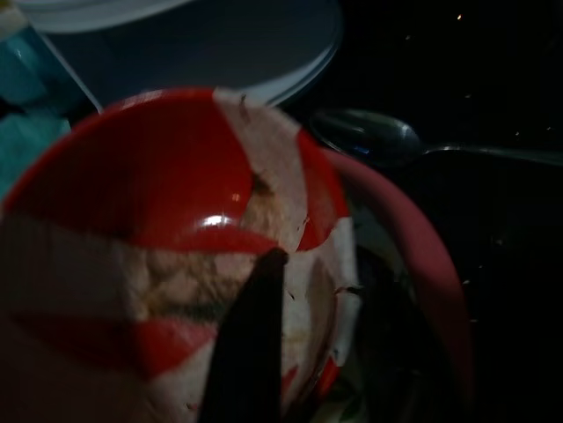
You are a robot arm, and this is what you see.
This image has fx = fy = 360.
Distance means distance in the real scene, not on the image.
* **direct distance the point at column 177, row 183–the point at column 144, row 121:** 31 mm
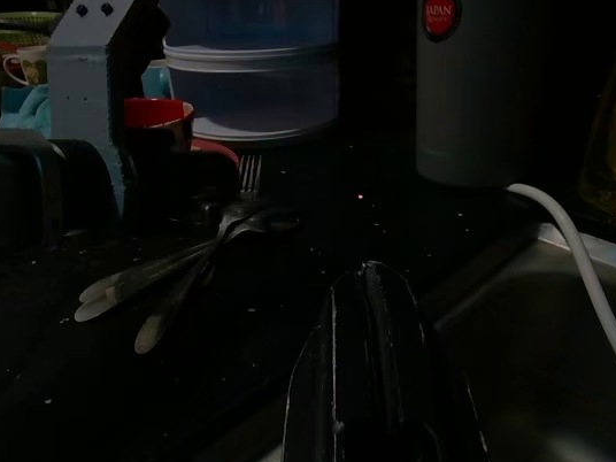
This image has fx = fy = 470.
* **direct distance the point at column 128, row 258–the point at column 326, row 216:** 164 mm
